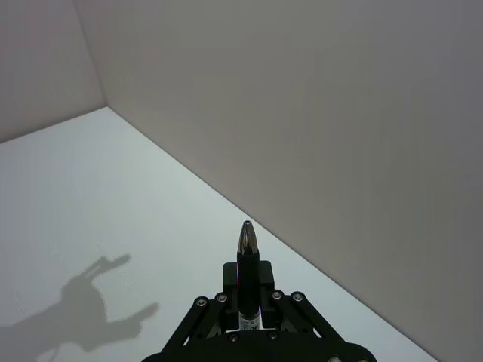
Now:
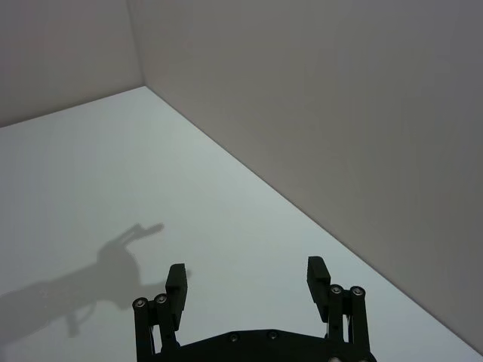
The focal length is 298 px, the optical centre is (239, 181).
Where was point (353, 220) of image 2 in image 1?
[315, 241]
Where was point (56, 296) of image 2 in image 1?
[16, 343]
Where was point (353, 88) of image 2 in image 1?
[303, 120]
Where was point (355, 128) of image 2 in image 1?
[308, 156]
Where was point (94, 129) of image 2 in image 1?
[55, 156]
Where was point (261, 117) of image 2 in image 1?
[222, 142]
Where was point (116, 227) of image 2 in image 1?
[81, 261]
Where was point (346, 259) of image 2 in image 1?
[311, 278]
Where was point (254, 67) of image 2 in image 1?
[211, 95]
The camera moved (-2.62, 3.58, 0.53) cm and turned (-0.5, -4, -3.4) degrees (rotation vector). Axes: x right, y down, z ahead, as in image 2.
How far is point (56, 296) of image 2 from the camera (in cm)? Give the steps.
Same point in image 1: (16, 343)
Lens distortion: small
Corrected for the turn = (16, 343) rotated by (0.5, 4, 3.4) degrees = (39, 320)
Parallax in y = 320 - 296 = 24 px
Pixels from centre = 320 - 181 = 139 px
Depth = (focal length × move down - pixels from centre × move ahead) / parallax = (298 × 3.58 - 139 × 0.53) / 24 = (1066.84 - 73.67) / 24 = 993.17 / 24 = 41.4 cm
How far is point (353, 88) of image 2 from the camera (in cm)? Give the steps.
Same point in image 1: (303, 120)
Lens distortion: small
Corrected for the turn = (303, 120) rotated by (0.5, 4, 3.4) degrees = (329, 121)
Parallax in y = 121 - 88 = 33 px
Pixels from centre = 121 - 181 = -60 px
Depth = (focal length × move down - pixels from centre × move ahead) / parallax = (298 × 3.58 - (-60) × 0.53) / 33 = (1066.84 - (-31.8)) / 33 = 1098.64 / 33 = 33.3 cm
